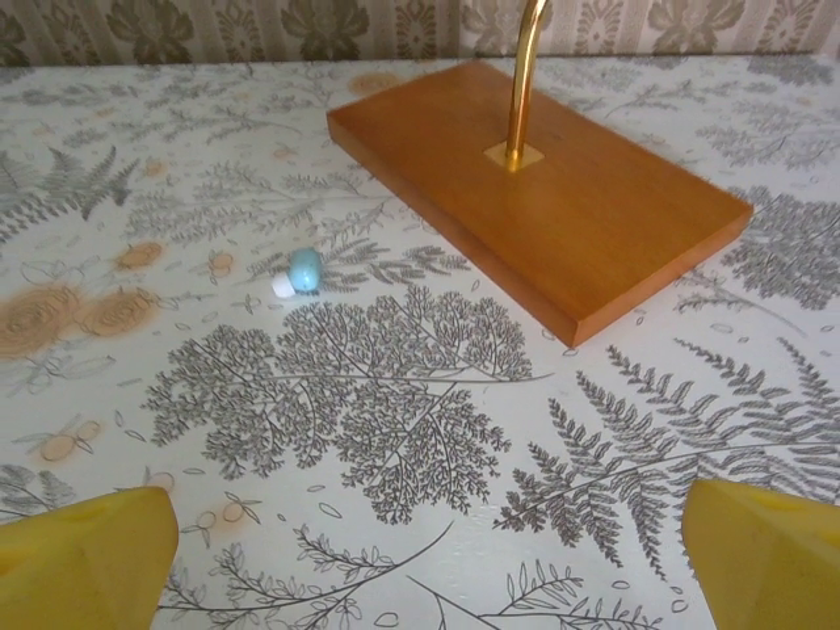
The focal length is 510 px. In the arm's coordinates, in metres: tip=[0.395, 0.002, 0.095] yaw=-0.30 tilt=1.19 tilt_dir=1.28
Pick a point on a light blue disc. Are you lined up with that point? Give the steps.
Light blue disc: at (305, 263)
Where the gripper would land if it went straight down: (438, 616)
Offset right in the image: about -0.055 m
Offset up in the image: about 0.140 m
Image right, in the arm's axes = (cos(yaw), sin(yaw)) = (cos(-0.30), sin(-0.30)) = (0.955, -0.296)
Image up, in the arm's axes = (-sin(yaw), cos(yaw)) = (0.296, 0.955)
Move = offset right * image right + offset up * image up = -0.055 * (0.955, -0.296) + 0.140 * (0.296, 0.955) = (-0.011, 0.150) m
New position = tip + move = (0.395, 0.002) + (-0.011, 0.150) = (0.384, 0.152) m
Length of the move = sqrt((-0.011)^2 + 0.150^2) = 0.150 m
Lined up (within 0.02 m)? 0.150 >= 0.02, so no
